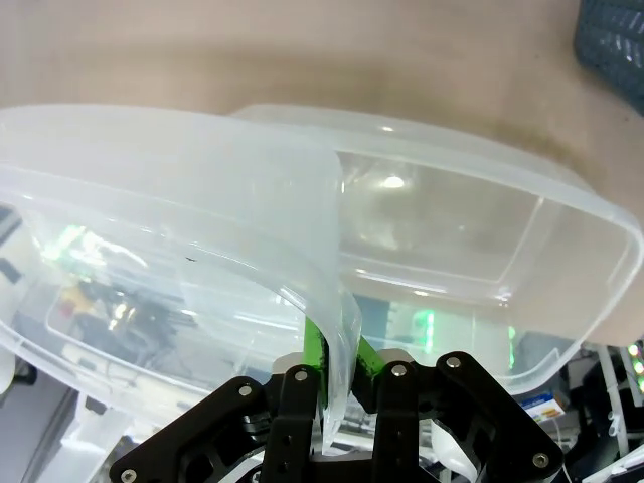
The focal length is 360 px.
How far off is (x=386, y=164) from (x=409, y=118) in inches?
1.70

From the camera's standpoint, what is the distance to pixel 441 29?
206mm

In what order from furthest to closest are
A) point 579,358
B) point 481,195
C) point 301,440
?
point 579,358 → point 481,195 → point 301,440

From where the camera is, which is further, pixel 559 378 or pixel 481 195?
pixel 559 378

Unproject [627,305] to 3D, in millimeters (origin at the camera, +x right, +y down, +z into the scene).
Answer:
(356, 67, 316)

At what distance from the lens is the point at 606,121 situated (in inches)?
8.27

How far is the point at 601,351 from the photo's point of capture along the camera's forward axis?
1.300m

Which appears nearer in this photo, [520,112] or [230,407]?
[230,407]

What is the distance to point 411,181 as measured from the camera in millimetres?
287

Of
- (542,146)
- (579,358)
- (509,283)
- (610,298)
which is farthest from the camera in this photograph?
(579,358)

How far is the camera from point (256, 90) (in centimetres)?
26.1

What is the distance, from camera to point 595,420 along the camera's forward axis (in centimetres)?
154.0

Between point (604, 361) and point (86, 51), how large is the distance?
1.937 meters

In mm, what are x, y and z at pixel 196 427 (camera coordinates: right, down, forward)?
(-35, 50, 90)

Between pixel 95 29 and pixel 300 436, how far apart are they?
34.9 cm

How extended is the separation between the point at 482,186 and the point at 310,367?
229 mm

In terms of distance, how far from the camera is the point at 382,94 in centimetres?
24.6

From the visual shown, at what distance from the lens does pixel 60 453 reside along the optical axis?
0.862 m

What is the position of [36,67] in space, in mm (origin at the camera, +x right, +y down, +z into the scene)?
(-306, -193, 267)

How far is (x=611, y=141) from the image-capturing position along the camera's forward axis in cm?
21.9

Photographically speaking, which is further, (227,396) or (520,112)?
(520,112)

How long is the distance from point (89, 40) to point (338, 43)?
0.758ft

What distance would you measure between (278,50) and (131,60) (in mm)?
136
